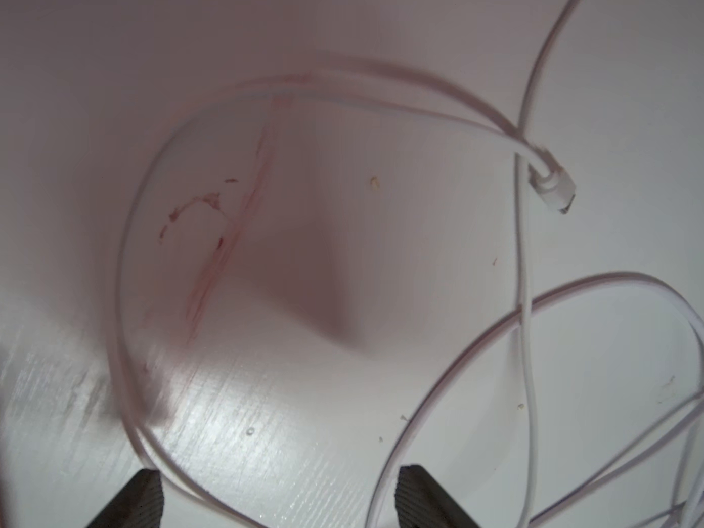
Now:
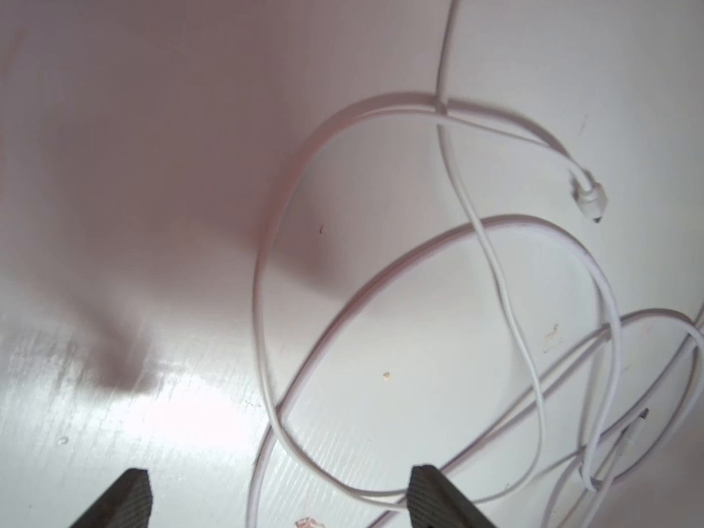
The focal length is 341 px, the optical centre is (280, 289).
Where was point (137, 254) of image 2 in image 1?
[347, 267]
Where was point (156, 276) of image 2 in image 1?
[356, 289]
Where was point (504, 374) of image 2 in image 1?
[620, 420]
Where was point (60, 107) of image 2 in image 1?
[320, 137]
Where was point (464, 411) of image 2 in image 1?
[578, 453]
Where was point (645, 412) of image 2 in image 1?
out of view
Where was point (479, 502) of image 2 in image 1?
out of view
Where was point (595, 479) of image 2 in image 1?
out of view
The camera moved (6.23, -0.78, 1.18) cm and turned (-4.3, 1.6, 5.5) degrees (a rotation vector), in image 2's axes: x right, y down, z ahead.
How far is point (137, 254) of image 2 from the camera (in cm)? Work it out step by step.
Same point in image 1: (347, 267)
Lens distortion: small
Corrected for the turn = (347, 267) rotated by (4.3, -1.6, -5.5) degrees = (334, 235)
Disparity in x = 334 − 137 = 197 px
Pixels from centre = 334 − 280 = 54 px
Depth = (focal length × move right − pixels from centre × move ahead) ÷ disparity = (341 × 6.23 − 54 × 1.18) ÷ 197 = (2124.43 − 63.72) ÷ 197 = 2060.71 ÷ 197 = 10.5 cm
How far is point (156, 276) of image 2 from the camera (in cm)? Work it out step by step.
Same point in image 1: (356, 289)
Lens distortion: small
Corrected for the turn = (356, 289) rotated by (4.3, -1.6, -5.5) degrees = (345, 257)
Disparity in x = 345 − 156 = 189 px
Pixels from centre = 345 − 280 = 65 px
Depth = (focal length × move right − pixels from centre × move ahead) ÷ disparity = (341 × 6.23 − 65 × 1.18) ÷ 189 = (2124.43 − 76.7) ÷ 189 = 2047.73 ÷ 189 = 10.8 cm
